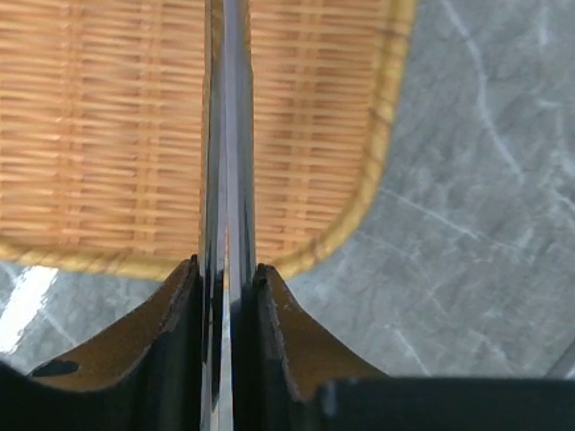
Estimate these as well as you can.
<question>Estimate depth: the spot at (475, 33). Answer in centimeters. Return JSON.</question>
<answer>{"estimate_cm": 22.9}</answer>
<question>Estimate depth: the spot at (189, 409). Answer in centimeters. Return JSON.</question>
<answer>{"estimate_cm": 10.0}</answer>
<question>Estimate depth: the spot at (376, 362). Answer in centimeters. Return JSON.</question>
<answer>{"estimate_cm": 26.8}</answer>
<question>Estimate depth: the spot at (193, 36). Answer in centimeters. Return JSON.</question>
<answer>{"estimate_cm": 20.8}</answer>
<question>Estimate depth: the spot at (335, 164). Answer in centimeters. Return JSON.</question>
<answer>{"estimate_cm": 21.8}</answer>
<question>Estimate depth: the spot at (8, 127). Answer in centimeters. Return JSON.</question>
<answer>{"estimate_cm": 20.2}</answer>
